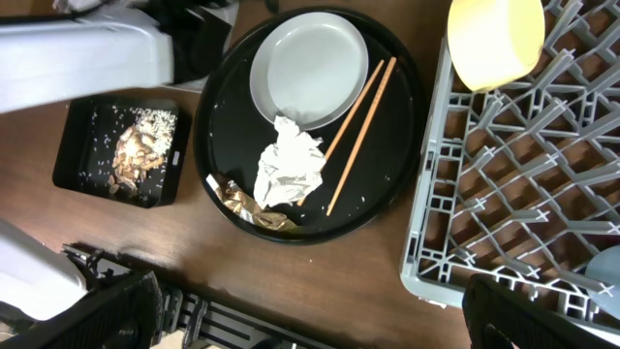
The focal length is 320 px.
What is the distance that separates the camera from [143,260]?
1.800 feet

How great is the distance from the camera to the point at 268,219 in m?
0.446

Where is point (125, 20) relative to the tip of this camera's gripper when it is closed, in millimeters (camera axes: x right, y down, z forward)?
(-155, -165, 171)

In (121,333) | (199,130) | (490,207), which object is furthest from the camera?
(199,130)

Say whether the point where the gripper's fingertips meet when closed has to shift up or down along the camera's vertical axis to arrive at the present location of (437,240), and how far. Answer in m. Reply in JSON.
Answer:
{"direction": "down", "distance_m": 0.049}

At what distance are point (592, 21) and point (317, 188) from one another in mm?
390

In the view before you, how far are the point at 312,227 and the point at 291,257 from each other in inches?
2.21

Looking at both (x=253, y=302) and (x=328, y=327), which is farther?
(x=253, y=302)

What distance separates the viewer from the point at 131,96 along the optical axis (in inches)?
24.25

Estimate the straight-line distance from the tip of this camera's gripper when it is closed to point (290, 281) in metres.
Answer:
0.383

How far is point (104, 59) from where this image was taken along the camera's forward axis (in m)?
0.252

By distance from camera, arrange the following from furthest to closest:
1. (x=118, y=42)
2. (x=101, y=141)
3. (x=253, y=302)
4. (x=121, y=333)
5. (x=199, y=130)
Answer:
(x=101, y=141), (x=199, y=130), (x=253, y=302), (x=118, y=42), (x=121, y=333)

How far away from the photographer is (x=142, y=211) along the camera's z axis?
56.6cm

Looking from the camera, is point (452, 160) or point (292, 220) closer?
point (452, 160)

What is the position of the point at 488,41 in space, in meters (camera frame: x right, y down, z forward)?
(0.177, -0.129, 0.303)

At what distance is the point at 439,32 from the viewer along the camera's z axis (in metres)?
0.440

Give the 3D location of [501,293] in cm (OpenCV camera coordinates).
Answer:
(4.8, 3.0, 7.8)

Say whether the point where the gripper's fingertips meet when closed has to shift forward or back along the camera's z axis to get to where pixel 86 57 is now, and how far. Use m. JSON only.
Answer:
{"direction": "forward", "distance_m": 0.148}

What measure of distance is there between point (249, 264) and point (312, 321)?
0.125 metres

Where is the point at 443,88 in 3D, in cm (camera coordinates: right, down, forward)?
(14.1, -8.8, 32.4)

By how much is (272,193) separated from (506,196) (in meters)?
0.302

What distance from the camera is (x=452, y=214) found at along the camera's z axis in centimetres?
37.9

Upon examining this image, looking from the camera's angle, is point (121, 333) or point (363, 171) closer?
point (121, 333)

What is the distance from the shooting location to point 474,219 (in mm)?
373

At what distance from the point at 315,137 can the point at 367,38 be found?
166 millimetres

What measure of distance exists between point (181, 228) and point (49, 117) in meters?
0.446

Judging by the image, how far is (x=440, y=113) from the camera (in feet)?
1.056
